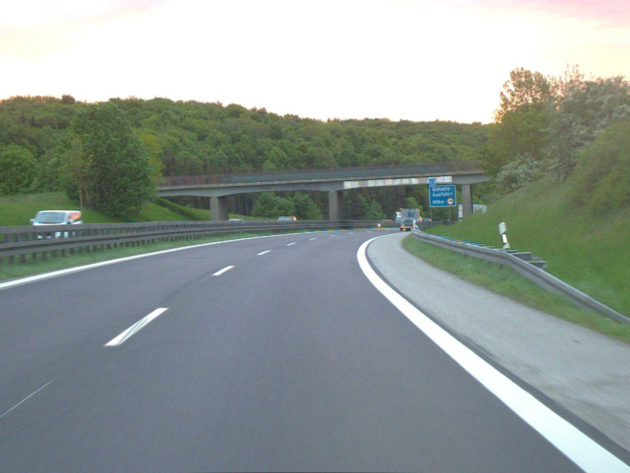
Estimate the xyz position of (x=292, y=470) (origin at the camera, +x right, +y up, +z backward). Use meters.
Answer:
(-0.14, -1.40, -8.11)

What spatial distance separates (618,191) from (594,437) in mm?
35701

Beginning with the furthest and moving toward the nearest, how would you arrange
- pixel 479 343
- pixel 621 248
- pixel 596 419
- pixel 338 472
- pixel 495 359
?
pixel 621 248 > pixel 479 343 > pixel 495 359 > pixel 596 419 > pixel 338 472

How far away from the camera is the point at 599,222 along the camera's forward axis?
44.6m

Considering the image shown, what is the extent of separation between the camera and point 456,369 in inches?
528

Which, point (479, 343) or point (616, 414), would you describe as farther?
point (479, 343)

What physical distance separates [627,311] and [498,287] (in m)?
8.73

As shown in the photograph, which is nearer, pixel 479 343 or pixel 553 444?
pixel 553 444

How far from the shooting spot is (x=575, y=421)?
10.1 meters

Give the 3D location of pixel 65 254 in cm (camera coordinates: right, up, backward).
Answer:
(-733, -53, -3945)

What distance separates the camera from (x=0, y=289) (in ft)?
83.5

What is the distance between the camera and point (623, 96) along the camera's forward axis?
7226 cm

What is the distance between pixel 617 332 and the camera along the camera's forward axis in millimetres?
17015

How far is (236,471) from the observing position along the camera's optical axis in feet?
26.0

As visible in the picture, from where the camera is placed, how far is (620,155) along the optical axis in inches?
1910

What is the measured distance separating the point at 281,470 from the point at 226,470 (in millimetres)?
346

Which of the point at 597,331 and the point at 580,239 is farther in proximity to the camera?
the point at 580,239

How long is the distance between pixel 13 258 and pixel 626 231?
17.0 m

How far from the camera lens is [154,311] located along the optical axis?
67.1 ft

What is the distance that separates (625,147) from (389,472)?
1614 inches

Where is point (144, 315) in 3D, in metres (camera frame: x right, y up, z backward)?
(-2.47, -1.14, -19.51)

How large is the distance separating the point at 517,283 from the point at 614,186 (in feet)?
62.6

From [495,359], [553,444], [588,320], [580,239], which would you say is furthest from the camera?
[580,239]
